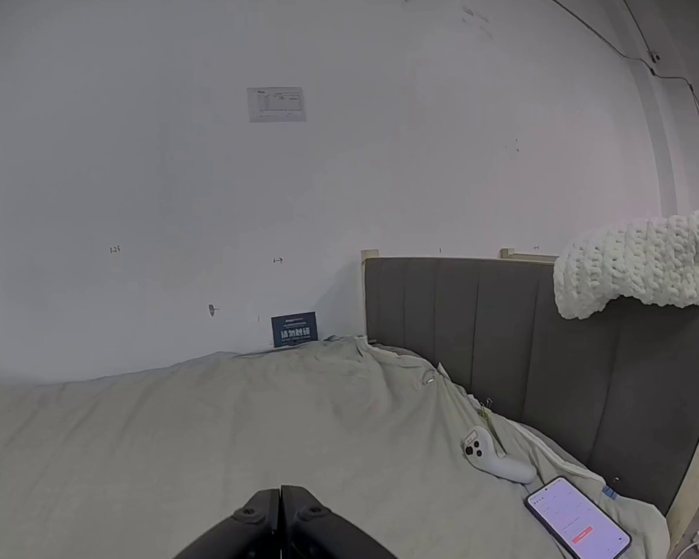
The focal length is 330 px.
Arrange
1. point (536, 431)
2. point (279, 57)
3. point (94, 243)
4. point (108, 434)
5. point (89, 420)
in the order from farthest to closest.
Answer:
point (279, 57), point (94, 243), point (89, 420), point (108, 434), point (536, 431)

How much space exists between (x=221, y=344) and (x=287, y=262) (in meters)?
0.404

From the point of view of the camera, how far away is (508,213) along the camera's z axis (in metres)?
1.665

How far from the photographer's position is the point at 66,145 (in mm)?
906

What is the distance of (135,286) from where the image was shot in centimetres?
104.4

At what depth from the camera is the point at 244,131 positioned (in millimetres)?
1176

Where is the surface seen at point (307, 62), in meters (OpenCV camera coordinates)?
(-0.132, -0.946, 1.251)

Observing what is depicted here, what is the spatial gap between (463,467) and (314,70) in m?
1.471

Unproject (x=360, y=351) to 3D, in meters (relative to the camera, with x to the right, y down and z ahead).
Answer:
(0.036, 0.219, 1.008)

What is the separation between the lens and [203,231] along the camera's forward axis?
1.136 m

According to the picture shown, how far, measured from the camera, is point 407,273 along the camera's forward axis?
0.953m

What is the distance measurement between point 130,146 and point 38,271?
0.600 m

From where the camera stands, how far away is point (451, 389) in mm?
669

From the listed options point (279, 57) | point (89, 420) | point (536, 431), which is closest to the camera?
point (536, 431)

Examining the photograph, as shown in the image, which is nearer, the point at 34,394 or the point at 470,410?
the point at 470,410

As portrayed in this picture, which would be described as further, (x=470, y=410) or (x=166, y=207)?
(x=166, y=207)

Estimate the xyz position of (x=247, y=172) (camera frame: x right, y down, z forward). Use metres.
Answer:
(-0.368, -0.417, 1.188)

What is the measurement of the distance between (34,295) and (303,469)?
1237 millimetres

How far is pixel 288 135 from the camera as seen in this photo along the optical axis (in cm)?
124.0

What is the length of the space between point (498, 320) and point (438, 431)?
0.239m

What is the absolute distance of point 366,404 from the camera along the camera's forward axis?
66.3cm

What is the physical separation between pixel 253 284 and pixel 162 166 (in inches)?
22.60

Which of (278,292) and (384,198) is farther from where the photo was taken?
(384,198)
